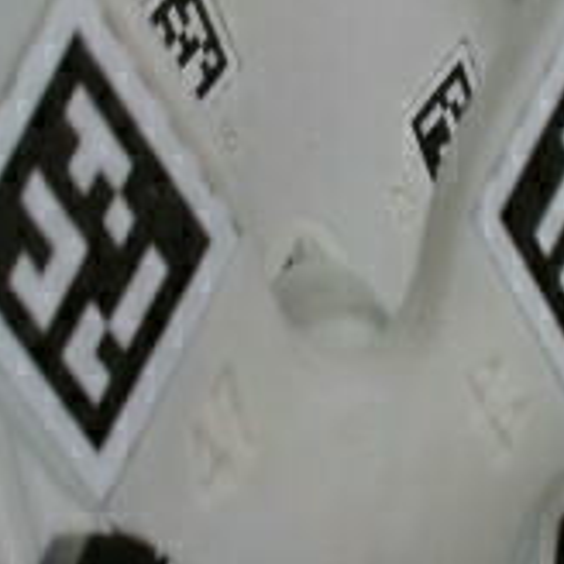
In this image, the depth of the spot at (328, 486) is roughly 6 centimeters.
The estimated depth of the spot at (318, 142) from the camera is 18 centimeters.
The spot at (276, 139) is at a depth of 18 centimeters.
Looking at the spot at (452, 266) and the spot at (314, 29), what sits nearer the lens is the spot at (452, 266).
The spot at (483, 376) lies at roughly 6 centimeters from the camera.
